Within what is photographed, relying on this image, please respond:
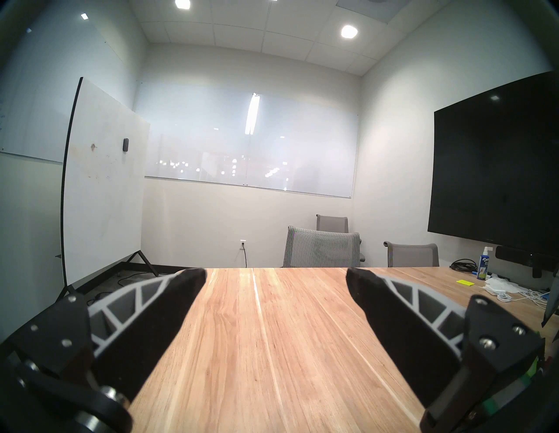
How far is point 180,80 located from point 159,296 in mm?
3248

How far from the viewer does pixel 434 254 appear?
52.62 inches

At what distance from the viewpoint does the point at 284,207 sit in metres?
2.83

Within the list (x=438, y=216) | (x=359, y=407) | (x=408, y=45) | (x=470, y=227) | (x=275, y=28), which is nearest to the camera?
(x=359, y=407)

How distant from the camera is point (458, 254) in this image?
1394 millimetres

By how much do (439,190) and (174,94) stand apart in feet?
10.02

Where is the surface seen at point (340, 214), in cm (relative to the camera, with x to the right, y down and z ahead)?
(87.5, -1.4, 296.6)

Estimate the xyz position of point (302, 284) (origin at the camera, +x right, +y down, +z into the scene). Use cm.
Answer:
(9.5, 27.0, 82.0)

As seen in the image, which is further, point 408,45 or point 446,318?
point 408,45

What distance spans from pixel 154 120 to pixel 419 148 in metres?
3.02

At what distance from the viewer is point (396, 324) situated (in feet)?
0.24

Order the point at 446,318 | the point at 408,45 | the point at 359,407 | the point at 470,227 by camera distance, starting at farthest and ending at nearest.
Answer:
1. the point at 408,45
2. the point at 470,227
3. the point at 359,407
4. the point at 446,318

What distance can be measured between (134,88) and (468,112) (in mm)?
3429

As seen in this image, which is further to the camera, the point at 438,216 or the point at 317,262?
the point at 438,216

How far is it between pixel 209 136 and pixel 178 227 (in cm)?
122.1

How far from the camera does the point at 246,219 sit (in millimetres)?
2765

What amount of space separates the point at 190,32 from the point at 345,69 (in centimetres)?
212.0

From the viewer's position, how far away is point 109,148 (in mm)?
1634

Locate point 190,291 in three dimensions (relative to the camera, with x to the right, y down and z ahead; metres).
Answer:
(-0.039, 0.034, 0.092)

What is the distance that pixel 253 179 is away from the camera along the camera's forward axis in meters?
2.75

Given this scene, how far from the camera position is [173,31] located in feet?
7.20

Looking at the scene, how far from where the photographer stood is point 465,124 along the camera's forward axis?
1212 millimetres

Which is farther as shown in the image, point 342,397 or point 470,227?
point 470,227
